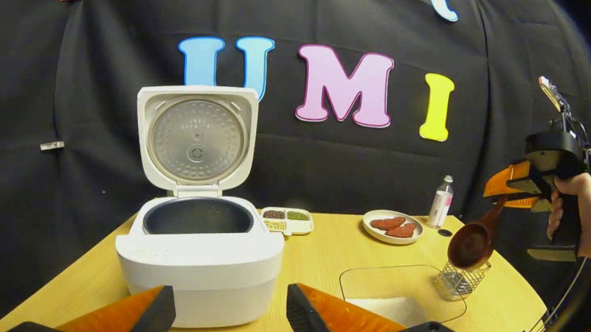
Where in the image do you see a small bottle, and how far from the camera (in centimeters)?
(440, 200), 76.7 centimeters

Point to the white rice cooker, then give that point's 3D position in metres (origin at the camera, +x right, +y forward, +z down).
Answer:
[199, 263], at (-0.105, 0.263, 0.129)

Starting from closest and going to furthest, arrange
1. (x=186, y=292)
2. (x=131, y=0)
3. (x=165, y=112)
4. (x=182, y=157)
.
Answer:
(x=186, y=292)
(x=165, y=112)
(x=182, y=157)
(x=131, y=0)

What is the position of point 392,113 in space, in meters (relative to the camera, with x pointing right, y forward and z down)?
(0.367, 0.890, -0.215)

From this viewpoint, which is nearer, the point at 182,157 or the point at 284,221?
the point at 182,157

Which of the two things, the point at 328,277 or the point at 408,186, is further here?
the point at 408,186

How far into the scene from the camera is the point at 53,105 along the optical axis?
609 millimetres

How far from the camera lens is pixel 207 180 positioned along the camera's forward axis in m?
0.533

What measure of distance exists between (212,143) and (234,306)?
1.171 ft

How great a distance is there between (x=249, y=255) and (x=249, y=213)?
18.8 centimetres

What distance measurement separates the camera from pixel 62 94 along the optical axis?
630 mm

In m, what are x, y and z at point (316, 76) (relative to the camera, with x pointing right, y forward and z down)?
(0.084, 0.840, -0.343)

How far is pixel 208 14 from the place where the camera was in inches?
29.13

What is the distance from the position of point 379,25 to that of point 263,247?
37.44 inches

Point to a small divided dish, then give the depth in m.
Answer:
[287,219], 0.773 m

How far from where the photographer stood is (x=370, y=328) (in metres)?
0.092

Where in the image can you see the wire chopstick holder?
(457, 280)

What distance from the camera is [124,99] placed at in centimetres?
74.1

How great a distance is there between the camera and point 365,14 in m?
0.795

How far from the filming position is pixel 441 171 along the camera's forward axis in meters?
0.964

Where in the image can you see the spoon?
(471, 246)

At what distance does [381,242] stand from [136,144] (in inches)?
35.05
